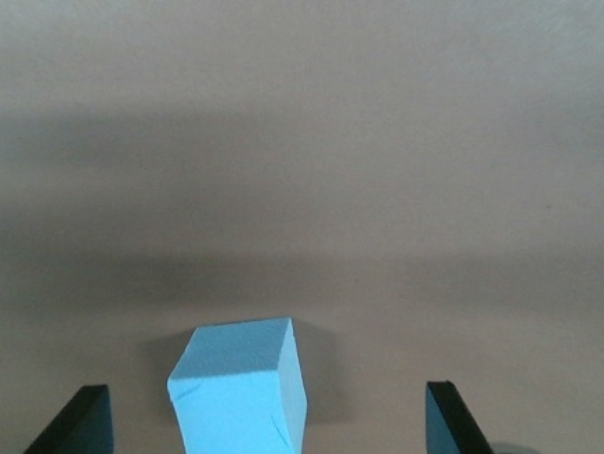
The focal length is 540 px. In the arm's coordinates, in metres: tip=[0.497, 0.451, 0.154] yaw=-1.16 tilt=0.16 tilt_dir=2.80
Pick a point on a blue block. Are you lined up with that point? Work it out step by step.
Blue block: at (235, 386)
Going straight down, the gripper lands at: (312, 242)
Gap right in the picture ≈ -0.034 m
Gap up in the picture ≈ -0.058 m
Picture right, in the arm's axes = (cos(yaw), sin(yaw)) = (cos(-1.16), sin(-1.16)) = (0.399, -0.917)
Picture up, in the arm's axes = (-sin(yaw), cos(yaw)) = (0.917, 0.399)
Move = gap right × picture right + gap up × picture up = -0.034 × (0.399, -0.917) + (-0.058) × (0.917, 0.399) = (-0.067, 0.008) m
New position = tip + move = (0.497, 0.451) + (-0.067, 0.008) = (0.430, 0.459) m
Length of the move = √((-0.067)² + 0.008²) = 0.067 m
Lined up (within 0.02 m)? 0.067 ≥ 0.02, so no
